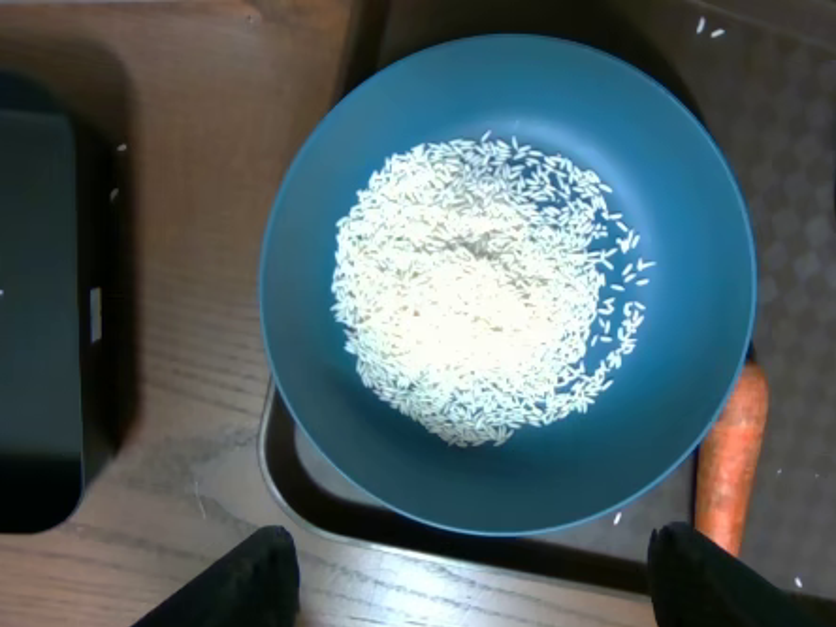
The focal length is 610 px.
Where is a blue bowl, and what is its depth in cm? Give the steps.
Location: (535, 87)
Opposite edges: (260, 285), (754, 285)
Span in pixels = 754 - 260 = 494 px
Real span: about 20.4 cm
Depth = focal length * real span / span in pixels = 610 * 20.4 / 494 = 25.2 cm
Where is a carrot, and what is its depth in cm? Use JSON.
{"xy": [727, 458], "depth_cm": 29.3}
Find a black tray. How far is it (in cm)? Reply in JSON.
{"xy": [786, 81], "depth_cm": 28.8}
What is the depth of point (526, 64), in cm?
24.6
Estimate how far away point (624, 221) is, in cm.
29.1
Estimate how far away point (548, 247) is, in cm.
28.9
